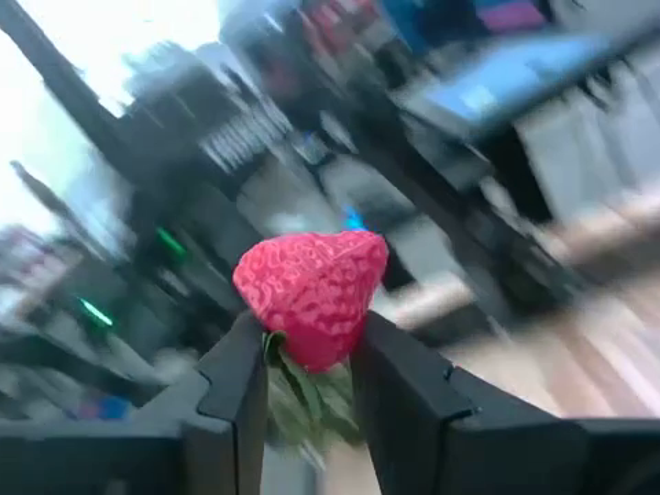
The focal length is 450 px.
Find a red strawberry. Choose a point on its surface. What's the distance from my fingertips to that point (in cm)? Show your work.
Where the fingertips would meet: pixel (308, 326), depth ≈ 10.9 cm
Red strawberry: pixel (308, 275), depth ≈ 9.5 cm
Ahead = object depth - fingertip depth = 9.5 - 10.9 = -1.4 cm
Right of the fingertips ≈ -0.1 cm
Down from the fingertips ≈ -1.3 cm
Distance = √(ahead² + right² + down²) = √((-1.4)² + (-0.1)² + (-1.3)²) = 1.9 cm
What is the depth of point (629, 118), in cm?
178.2
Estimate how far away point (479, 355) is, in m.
0.635
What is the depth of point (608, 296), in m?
0.585
